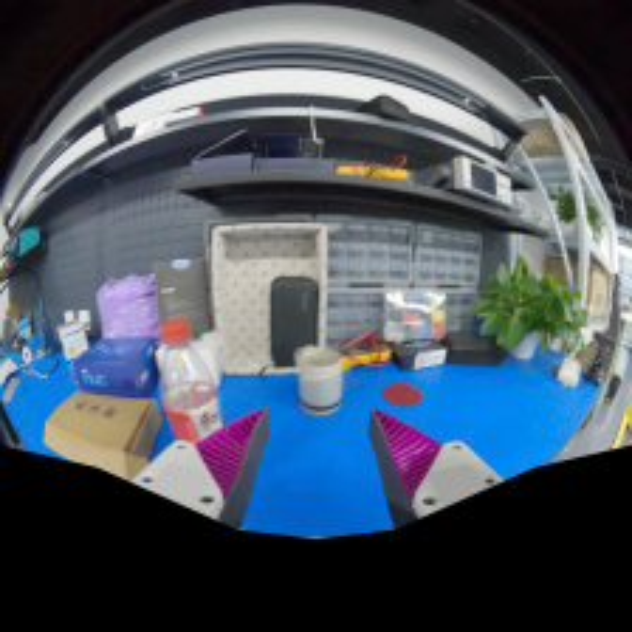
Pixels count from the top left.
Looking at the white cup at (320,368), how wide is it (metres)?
Approx. 0.076 metres
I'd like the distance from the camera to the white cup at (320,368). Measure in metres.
Approx. 0.411 metres
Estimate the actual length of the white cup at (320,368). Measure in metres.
Approx. 0.125 metres
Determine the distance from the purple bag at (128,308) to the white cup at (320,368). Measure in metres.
Approx. 0.518 metres
